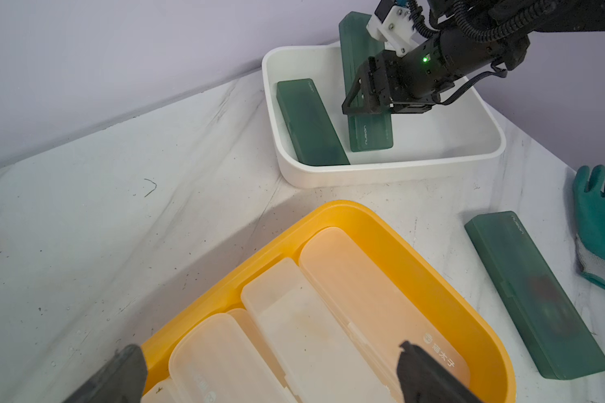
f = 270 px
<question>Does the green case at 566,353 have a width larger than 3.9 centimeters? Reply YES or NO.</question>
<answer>YES</answer>
